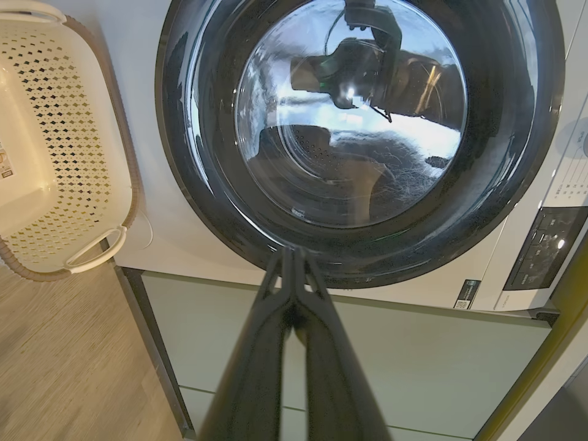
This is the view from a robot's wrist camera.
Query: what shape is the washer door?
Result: round
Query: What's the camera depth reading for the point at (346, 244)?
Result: about 0.452 meters
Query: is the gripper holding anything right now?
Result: no, nothing held
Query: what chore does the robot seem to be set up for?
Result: doing laundry
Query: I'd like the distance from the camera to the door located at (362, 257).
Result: about 0.450 meters
